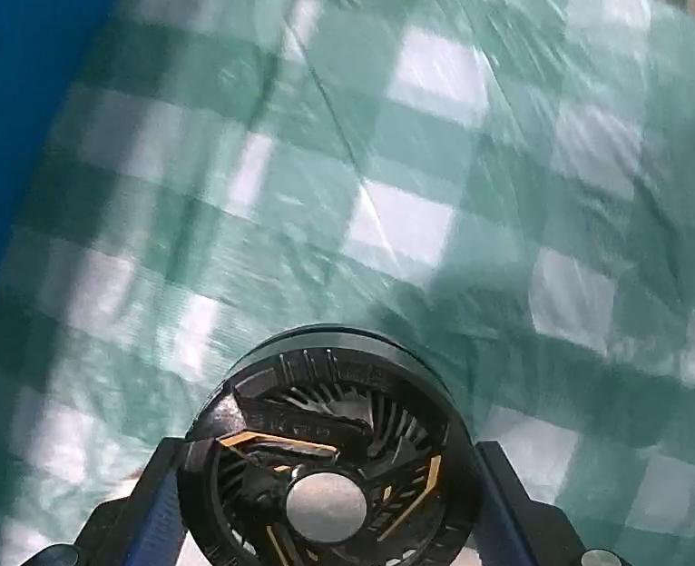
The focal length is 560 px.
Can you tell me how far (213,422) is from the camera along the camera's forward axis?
0.105 meters

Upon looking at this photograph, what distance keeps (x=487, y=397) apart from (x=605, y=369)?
0.046 metres

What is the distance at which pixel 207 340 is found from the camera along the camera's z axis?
19.2 cm

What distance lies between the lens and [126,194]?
7.64 inches

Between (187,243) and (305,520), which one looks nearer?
(305,520)

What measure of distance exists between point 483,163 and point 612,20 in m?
0.087

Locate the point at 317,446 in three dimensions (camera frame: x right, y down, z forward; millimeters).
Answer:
(-6, 32, 105)

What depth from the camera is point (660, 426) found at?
0.185 metres

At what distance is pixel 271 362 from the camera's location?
0.105 metres

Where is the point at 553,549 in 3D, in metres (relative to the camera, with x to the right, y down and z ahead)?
(0.033, 0.042, 0.078)

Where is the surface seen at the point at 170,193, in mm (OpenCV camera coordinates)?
(-64, -33, 194)

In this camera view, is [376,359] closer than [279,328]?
Yes

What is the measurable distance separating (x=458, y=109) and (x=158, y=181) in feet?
0.365

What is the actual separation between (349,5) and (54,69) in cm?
11.4

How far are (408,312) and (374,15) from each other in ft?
0.362

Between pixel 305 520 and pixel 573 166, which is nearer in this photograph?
pixel 305 520

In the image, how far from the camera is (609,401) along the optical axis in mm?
187

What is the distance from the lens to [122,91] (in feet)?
0.640

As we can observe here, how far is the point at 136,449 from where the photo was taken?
0.191 m

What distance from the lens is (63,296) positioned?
0.194m

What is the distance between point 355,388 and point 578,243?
0.122 meters
